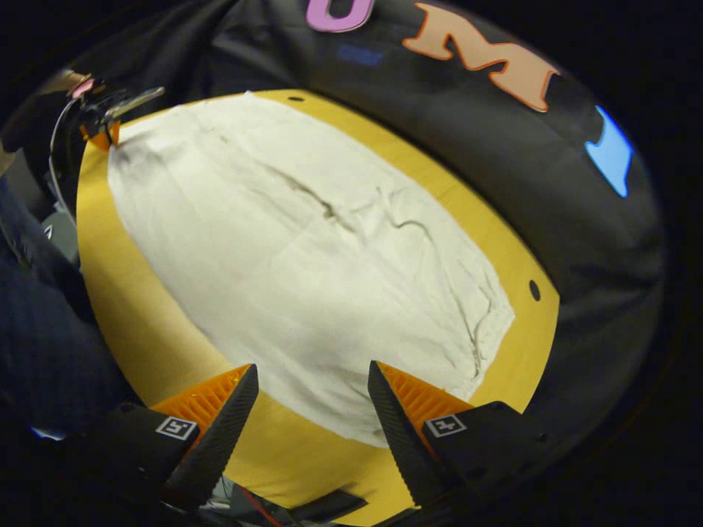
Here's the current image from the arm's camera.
<question>Tell me the distance from the viewpoint to pixel 314,391.</question>
<answer>17.8 cm</answer>
<question>Pixel 379,301 closer than pixel 320,327? Write 1 for yes and 0 for no.</question>
<answer>0</answer>
<question>I wonder if pixel 173,193 is further away from the camera than pixel 288,377. Write 1 for yes and 0 for no.</question>
<answer>1</answer>
<question>Depth reading at pixel 478,391?</question>
<answer>23.5 cm</answer>
<question>Estimate the camera's range to pixel 229,215.</question>
<answer>23.9 cm</answer>
